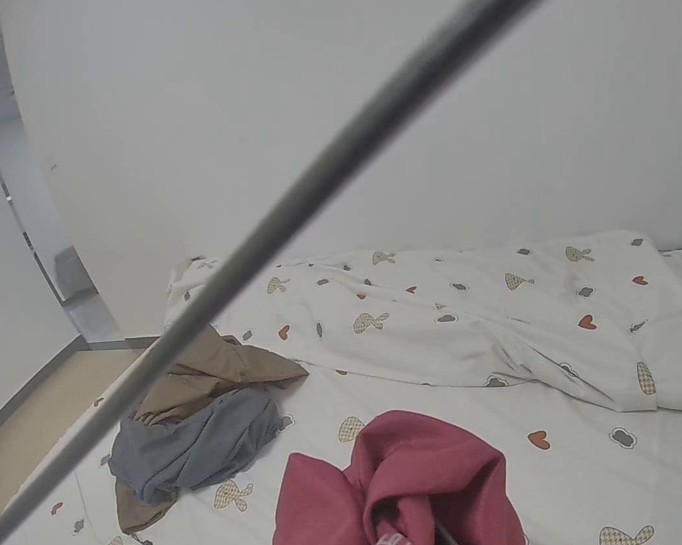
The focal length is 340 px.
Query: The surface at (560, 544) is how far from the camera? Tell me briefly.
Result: Looks like 27.2 centimeters.
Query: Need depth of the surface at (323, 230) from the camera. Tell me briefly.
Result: 122.2 centimeters, roughly.
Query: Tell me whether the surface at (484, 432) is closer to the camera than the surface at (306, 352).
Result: yep
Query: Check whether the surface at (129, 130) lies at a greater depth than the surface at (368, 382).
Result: yep
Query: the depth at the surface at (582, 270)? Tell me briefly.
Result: Its depth is about 76.6 centimeters.
